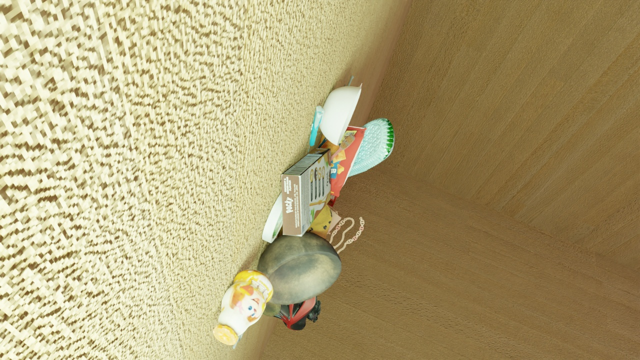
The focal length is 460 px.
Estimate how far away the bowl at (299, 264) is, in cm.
87.6
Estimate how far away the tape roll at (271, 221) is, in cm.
79.4
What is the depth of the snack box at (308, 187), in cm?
79.7
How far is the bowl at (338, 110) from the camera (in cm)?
86.3
